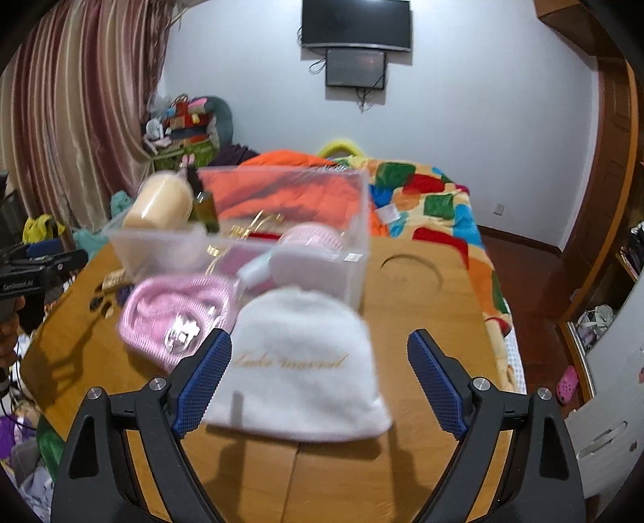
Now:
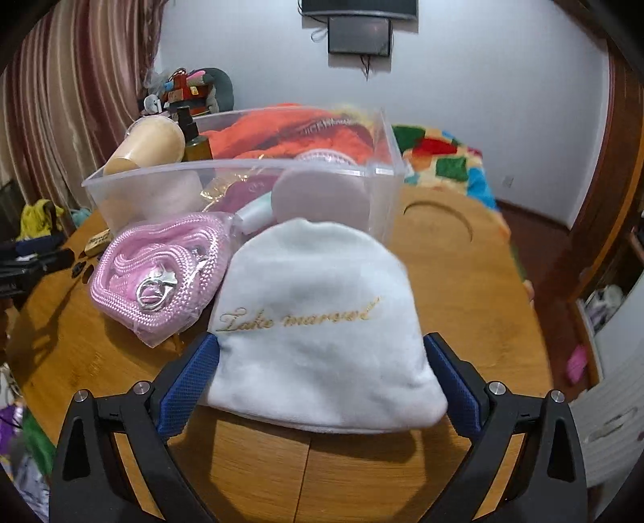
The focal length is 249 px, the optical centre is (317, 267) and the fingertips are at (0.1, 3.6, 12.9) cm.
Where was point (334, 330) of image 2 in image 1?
[318, 373]
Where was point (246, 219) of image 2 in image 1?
[248, 275]
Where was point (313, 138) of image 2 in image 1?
[307, 186]
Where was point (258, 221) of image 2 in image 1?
[257, 277]
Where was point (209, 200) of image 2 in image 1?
[215, 256]
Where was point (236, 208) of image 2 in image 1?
[239, 265]
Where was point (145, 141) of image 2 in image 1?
[160, 200]
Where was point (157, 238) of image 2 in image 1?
[176, 290]
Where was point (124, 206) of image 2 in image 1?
[142, 255]
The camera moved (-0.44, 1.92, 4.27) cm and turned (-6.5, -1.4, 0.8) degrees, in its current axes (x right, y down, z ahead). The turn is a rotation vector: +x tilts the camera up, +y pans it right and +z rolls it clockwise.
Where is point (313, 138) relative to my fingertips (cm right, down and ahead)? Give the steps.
Same point in image 1: (307, 186)
Lens distortion: too large to triangulate
Depth by eye ≈ 24.0 cm
Right of the camera ≈ -0.4 cm
Down from the camera ≈ -13.6 cm
Offset = (right, down, depth) − fingertips = (-0.4, -13.6, 24.0) − (0.1, 3.6, 12.9) = (-0.5, -17.2, 11.1) cm
Would closing now pinch that exact spot? no
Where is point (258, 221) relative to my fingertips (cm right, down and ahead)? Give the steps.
Same point in image 1: (257, 277)
Lens distortion: too large to triangulate
Depth by eye ≈ 13.9 cm
Right of the camera = (x − centre x) × depth / focal length = (258 − 317) × 13.9 / 249 = -3.3 cm
Down from the camera = (y − centre y) × depth / focal length = (221 − 267) × 13.9 / 249 = -2.6 cm
Offset = (right, down, depth) − fingertips = (-3.3, -2.6, 13.9) − (0.1, 3.6, 12.9) = (-3.4, -6.2, 1.0) cm
Would closing now pinch that exact spot? no
